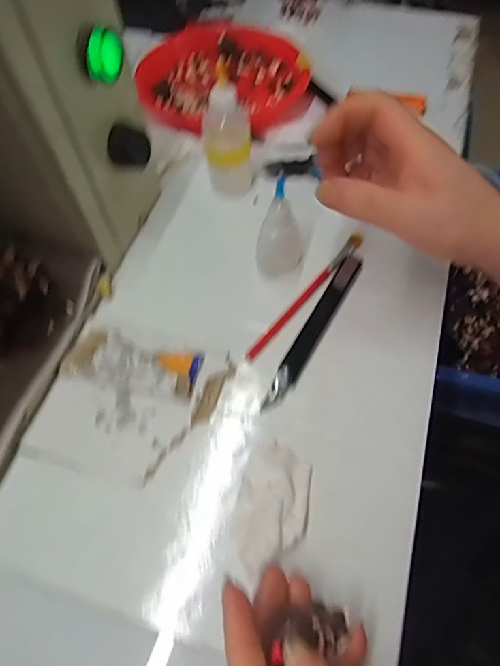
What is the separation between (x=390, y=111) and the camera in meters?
0.266

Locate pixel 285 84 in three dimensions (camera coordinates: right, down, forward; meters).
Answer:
(0.038, -0.263, 0.492)

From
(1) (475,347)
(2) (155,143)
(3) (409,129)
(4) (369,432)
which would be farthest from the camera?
(1) (475,347)

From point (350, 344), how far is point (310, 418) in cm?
6.7

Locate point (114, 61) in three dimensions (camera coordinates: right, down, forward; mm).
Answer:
(-81, -162, 278)

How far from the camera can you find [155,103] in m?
0.474

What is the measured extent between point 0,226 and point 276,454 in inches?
10.25

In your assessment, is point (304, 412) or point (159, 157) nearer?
point (304, 412)

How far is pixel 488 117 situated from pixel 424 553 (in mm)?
1811

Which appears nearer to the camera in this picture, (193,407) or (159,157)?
(193,407)

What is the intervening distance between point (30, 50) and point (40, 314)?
6.40 inches

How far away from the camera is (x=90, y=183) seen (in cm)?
31.1

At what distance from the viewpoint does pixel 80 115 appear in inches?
11.28

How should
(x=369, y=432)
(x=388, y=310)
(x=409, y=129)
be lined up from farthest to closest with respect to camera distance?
1. (x=388, y=310)
2. (x=369, y=432)
3. (x=409, y=129)

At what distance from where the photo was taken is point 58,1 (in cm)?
24.3

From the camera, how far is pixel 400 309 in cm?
35.4

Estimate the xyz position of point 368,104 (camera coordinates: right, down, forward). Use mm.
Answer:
(69, -132, 267)

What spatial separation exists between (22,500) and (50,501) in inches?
0.65

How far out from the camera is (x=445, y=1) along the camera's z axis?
1.855 m

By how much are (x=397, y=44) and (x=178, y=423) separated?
1.848 feet

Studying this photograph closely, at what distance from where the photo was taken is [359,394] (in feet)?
1.046

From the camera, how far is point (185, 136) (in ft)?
1.440

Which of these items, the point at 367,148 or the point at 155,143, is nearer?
the point at 367,148
